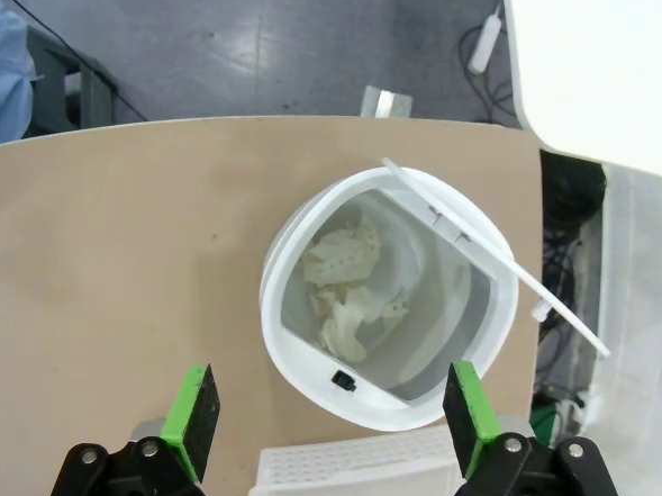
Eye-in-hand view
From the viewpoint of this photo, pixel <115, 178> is 30 centimeters away.
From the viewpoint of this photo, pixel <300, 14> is 116 centimeters away.
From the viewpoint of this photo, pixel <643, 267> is 109 centimeters away.
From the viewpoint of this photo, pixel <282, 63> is 117 centimeters away.
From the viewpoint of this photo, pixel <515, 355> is 37 centimeters away.
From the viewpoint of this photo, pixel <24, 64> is 49 centimeters away.
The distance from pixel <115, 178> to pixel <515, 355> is 40 centimeters.
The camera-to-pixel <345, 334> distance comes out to 31 centimeters.
